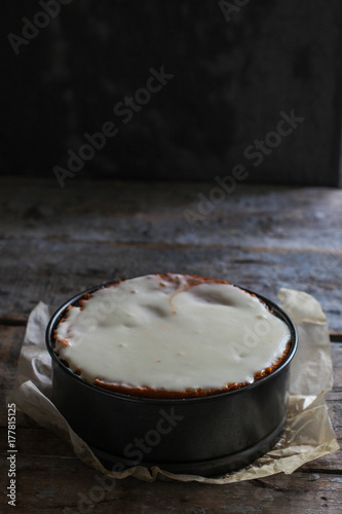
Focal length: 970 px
Need depth of the round cake pan at [174, 418] from the camera. Measure in meters. Answer: 0.77
camera to the crumpled baking paper at [278, 459] distance pls
Measure in meters. Answer: 0.82
Tell me how wide the round cake pan at [174, 418] is. Measure in meters. Answer: 0.19
Guess the length of the cake at [172, 337]. Measure in meters. Answer: 0.20
